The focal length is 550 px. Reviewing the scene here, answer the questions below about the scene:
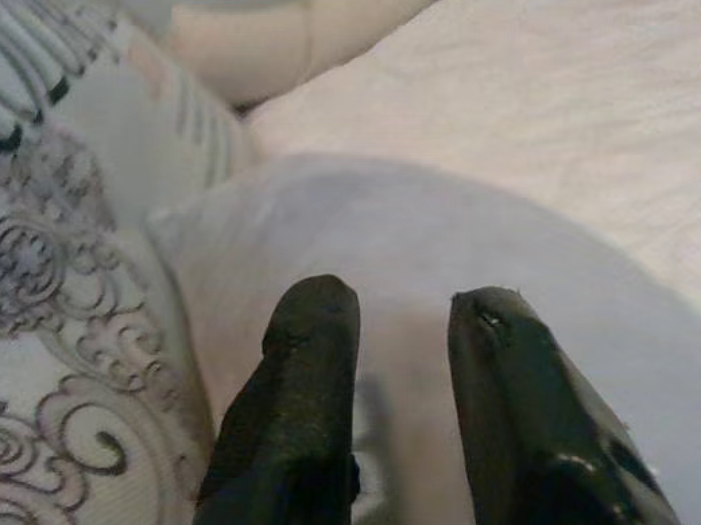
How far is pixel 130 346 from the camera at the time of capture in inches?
7.99

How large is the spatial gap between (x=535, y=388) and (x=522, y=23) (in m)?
0.845

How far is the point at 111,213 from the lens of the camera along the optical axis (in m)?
0.268

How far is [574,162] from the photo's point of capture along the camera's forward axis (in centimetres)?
50.0

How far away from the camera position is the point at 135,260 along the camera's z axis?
0.254 m

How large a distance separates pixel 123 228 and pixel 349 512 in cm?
23.6

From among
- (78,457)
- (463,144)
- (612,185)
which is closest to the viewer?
(78,457)

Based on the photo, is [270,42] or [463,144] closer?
[463,144]

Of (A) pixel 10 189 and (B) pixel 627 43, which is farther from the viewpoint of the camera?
(B) pixel 627 43

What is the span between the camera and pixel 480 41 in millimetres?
808

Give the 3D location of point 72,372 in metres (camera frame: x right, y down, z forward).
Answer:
(-0.083, 0.033, 0.164)

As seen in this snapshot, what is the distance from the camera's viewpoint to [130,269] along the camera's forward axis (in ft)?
0.797

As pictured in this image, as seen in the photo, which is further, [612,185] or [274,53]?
[274,53]

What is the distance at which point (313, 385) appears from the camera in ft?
0.222

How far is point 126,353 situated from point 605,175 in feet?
1.370

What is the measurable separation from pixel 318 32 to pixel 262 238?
77.8 cm

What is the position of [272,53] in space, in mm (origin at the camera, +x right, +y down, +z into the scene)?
(-129, -352, 926)

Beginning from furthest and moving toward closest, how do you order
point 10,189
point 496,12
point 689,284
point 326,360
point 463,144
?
point 496,12, point 463,144, point 689,284, point 10,189, point 326,360

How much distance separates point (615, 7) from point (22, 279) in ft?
2.543

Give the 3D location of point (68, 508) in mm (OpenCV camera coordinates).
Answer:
(-64, 56, 125)

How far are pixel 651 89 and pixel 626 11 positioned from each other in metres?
0.219

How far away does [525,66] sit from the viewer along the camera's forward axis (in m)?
0.692

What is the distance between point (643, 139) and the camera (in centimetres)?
48.2
